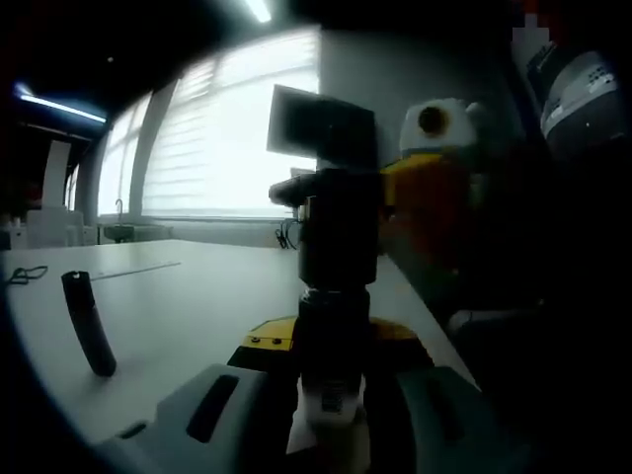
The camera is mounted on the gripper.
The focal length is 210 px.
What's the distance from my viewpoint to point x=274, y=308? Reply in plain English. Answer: Somewhere near 0.28 meters.
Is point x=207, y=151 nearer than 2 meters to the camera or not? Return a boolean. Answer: True
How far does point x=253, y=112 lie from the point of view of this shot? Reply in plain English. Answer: Maybe 1.39 meters.
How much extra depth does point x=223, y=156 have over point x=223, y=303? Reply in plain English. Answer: Around 1.16 meters, I think.
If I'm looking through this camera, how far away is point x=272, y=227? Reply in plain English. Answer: 1.36 meters, roughly.
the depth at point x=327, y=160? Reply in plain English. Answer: The camera is 1.04 meters from point x=327, y=160.
